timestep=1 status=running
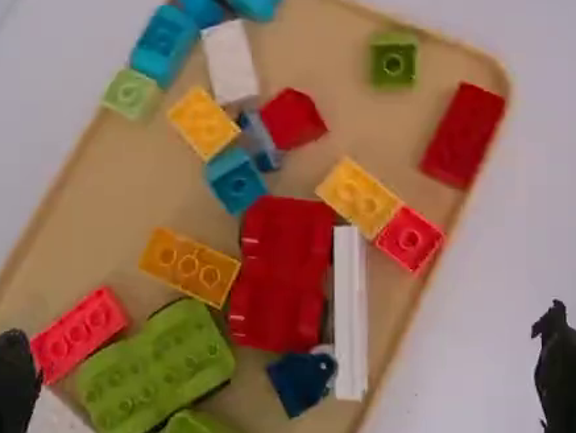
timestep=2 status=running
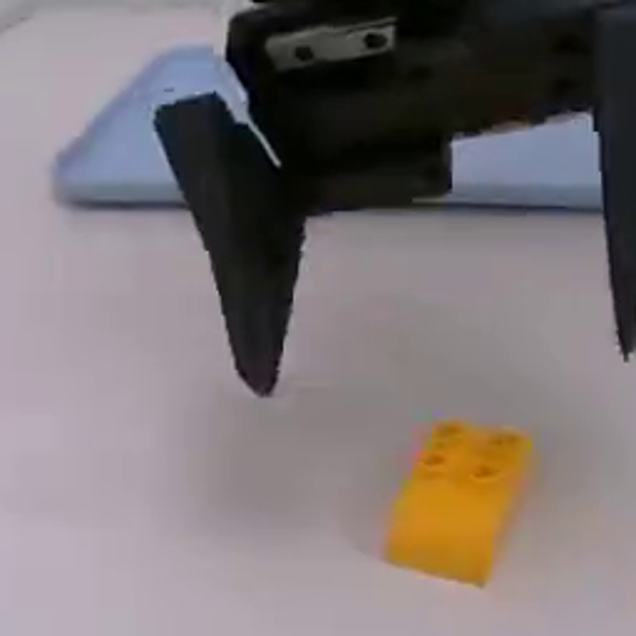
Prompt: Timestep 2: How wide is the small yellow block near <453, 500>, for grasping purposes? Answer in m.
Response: 0.034 metres.

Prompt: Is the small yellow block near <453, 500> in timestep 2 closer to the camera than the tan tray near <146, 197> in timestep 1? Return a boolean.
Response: True

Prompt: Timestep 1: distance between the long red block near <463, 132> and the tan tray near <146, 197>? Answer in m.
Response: 0.224 metres.

